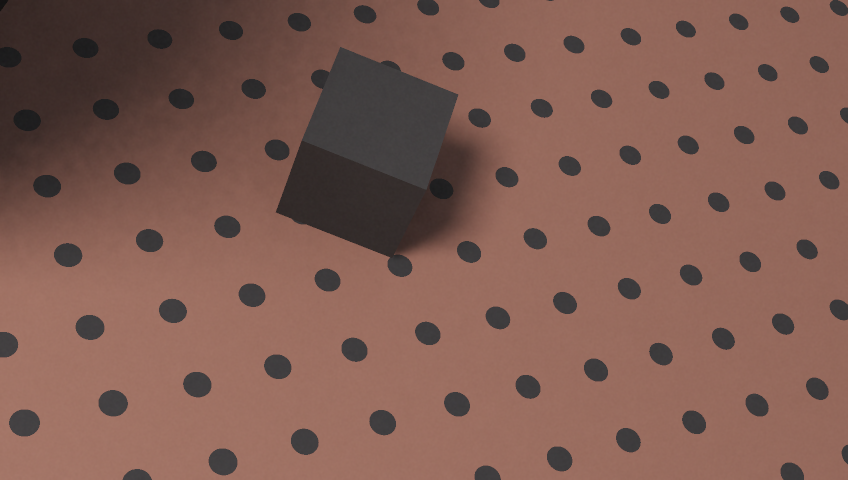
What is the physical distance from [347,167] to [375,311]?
0.06 m

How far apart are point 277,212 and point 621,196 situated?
15.6 cm

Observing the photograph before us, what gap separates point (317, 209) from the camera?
1.936 feet

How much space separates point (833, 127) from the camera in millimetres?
713

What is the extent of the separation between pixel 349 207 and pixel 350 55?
60 mm

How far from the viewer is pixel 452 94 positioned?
0.59 meters

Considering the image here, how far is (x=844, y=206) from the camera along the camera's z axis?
68.8 cm

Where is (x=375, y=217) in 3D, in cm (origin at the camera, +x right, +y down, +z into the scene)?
(-1.9, -0.9, 58.4)

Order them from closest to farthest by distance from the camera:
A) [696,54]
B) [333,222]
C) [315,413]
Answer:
[315,413] → [333,222] → [696,54]

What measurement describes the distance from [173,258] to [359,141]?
0.09 metres

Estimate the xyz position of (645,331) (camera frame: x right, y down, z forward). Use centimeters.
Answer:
(9.2, 3.8, 61.9)

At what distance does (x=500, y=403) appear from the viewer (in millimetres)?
581

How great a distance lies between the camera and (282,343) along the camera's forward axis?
56.9 cm

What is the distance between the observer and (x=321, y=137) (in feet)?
1.84

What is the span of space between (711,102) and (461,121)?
0.13 meters

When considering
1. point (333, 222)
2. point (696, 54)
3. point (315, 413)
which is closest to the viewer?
point (315, 413)

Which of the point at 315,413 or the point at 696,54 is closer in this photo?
the point at 315,413

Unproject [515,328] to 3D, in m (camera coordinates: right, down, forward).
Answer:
(0.037, 0.036, 0.602)

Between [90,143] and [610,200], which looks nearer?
[90,143]

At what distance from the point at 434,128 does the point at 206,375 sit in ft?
0.42

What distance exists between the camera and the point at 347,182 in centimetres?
57.1

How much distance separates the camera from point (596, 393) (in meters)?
0.60
